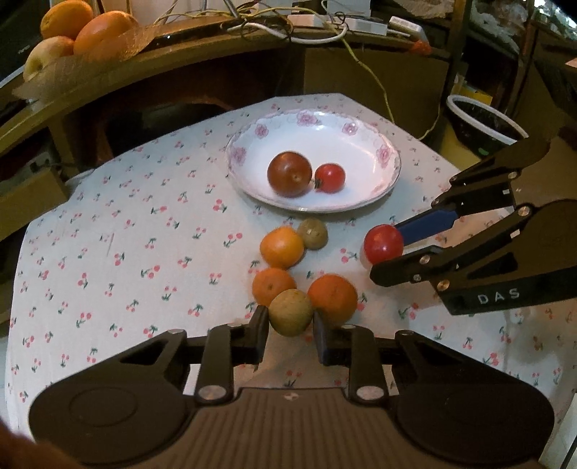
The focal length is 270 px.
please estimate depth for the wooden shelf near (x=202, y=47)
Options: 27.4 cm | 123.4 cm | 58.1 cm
27.4 cm
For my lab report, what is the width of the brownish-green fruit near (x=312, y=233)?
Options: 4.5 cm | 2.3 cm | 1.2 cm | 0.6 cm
2.3 cm
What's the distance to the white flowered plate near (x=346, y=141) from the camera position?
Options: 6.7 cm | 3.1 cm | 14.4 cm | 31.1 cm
31.1 cm
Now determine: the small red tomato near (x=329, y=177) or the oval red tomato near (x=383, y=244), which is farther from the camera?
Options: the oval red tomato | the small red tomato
the small red tomato
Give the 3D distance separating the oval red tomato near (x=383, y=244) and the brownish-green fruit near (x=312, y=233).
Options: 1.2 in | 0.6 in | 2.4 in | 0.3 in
2.4 in
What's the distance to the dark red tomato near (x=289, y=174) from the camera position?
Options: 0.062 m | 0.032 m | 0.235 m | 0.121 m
0.235 m
